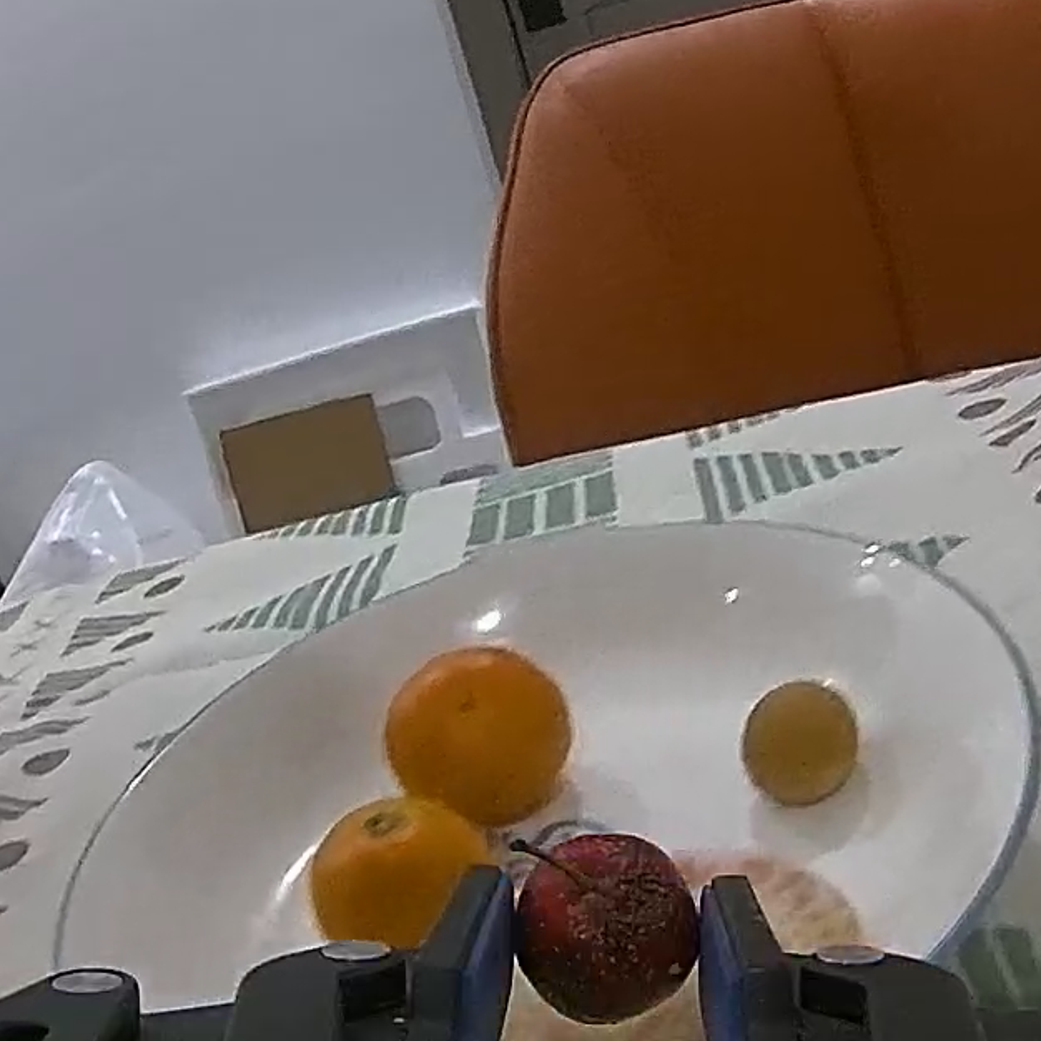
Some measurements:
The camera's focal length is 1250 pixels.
**Question:** If the camera may only move in a straight line, which of the small dark red fruit at pixel x=602, y=922 or the small yellow-green fruit at pixel x=799, y=739 is the shorter trip to bump?
**Answer:** the small dark red fruit

**Question:** Tracing a straight line with your finger from the small yellow-green fruit at pixel x=799, y=739 toward the small dark red fruit at pixel x=602, y=922, do you move left or right?
**Answer:** left

**Question:** If the small dark red fruit at pixel x=602, y=922 and the small yellow-green fruit at pixel x=799, y=739 were packed in a box in reverse order from how the photo shows them, which side would the small yellow-green fruit at pixel x=799, y=739 be on, left or right?
**Answer:** left

**Question:** Would the camera flash's light be weaker by the time it reached the small dark red fruit at pixel x=602, y=922 than at the small yellow-green fruit at pixel x=799, y=739?
**Answer:** no

